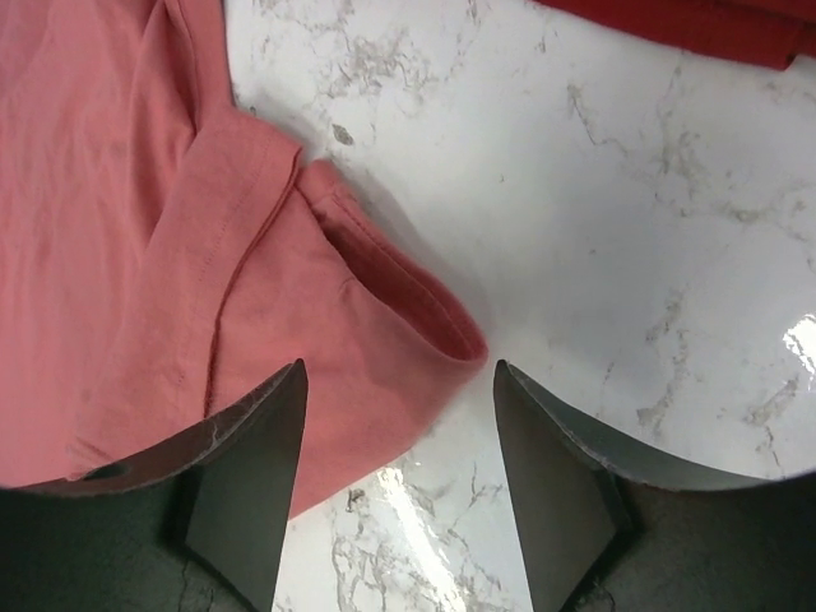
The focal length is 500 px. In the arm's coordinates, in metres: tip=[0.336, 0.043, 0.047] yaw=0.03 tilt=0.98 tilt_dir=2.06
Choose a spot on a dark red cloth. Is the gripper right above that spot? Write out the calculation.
Dark red cloth: at (763, 32)
Spot straight below the gripper: (438, 366)
Gap right in the image: about 0.090 m
Gap up in the image: about 0.086 m
Image right, in the arm's axes = (cos(yaw), sin(yaw)) = (cos(0.03), sin(0.03)) = (1.000, 0.030)
Image up, in the arm's axes = (-sin(yaw), cos(yaw)) = (-0.030, 1.000)
Move = gap right * image right + gap up * image up = 0.090 * (1.000, 0.030) + 0.086 * (-0.030, 1.000) = (0.087, 0.089) m
New position = tip + move = (0.336, 0.043) + (0.087, 0.089) = (0.423, 0.132) m
Length of the move = sqrt(0.087^2 + 0.089^2) = 0.124 m
Lined up (within 0.02 m)? 0.124 >= 0.02, so no
